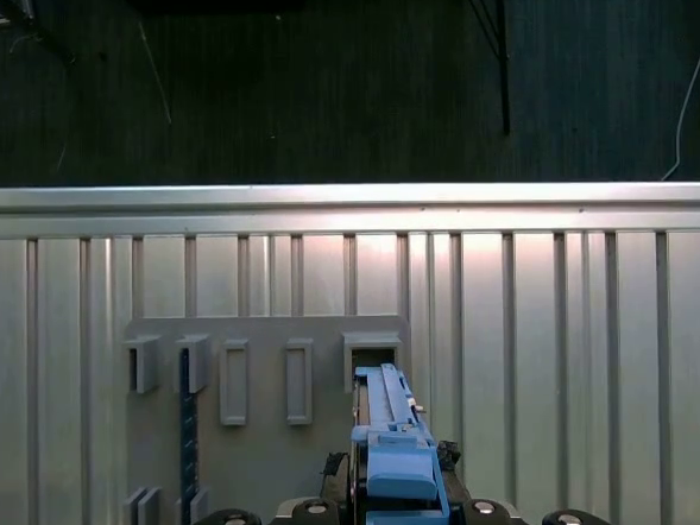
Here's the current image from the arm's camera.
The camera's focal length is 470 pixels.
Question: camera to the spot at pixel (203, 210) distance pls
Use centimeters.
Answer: 35.6 cm

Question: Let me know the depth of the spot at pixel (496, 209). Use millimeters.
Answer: 355 mm

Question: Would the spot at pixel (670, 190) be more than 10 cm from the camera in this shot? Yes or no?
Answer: Yes

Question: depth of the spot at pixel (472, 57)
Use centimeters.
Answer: 119.8 cm

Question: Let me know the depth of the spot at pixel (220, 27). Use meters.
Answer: 1.192 m

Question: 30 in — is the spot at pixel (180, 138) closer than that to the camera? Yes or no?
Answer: No

